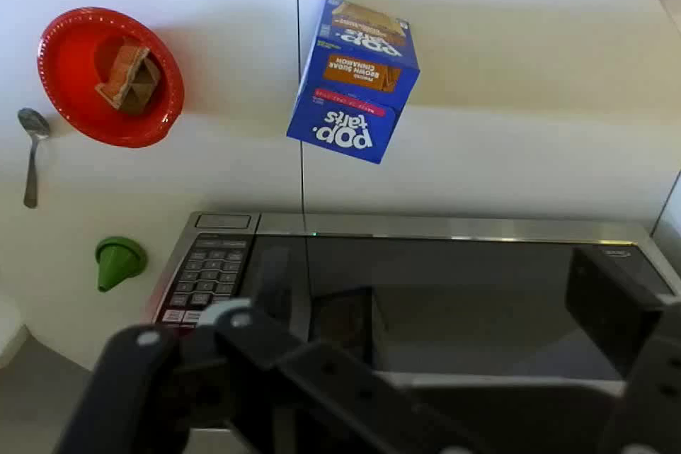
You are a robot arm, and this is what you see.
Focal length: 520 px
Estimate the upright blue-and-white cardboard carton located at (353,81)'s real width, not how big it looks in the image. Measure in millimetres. ~88 millimetres
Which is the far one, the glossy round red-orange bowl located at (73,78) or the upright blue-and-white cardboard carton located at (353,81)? The glossy round red-orange bowl
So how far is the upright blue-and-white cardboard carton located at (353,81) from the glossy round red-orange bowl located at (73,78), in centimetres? ~32.7 centimetres
